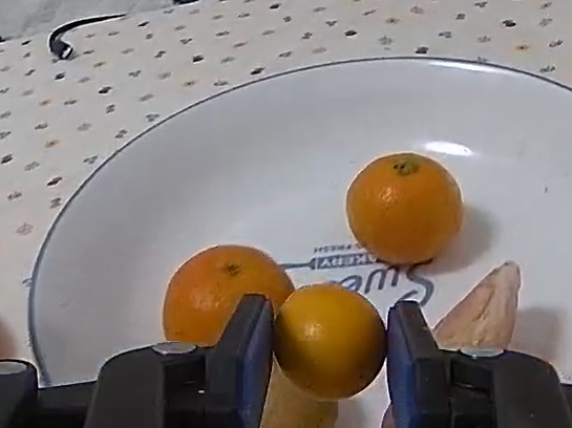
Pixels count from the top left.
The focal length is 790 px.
<question>Not the length, the width: how wide is the tiny orange seen at x=403, y=198 (centimeters)?</question>
<answer>4 cm</answer>
<question>How far is it from the white plate seen at x=566, y=189 over to the tiny orange seen at x=403, y=198 (centimeters)?</question>
<answer>6 cm</answer>
<question>In this picture, how far from the camera is the tiny orange seen at x=403, y=198 (centimeters)?</question>
<answer>25 cm</answer>
<question>Find the distance between the white plate seen at x=566, y=189 and the camera. [centimeters]</question>
<answer>27 cm</answer>
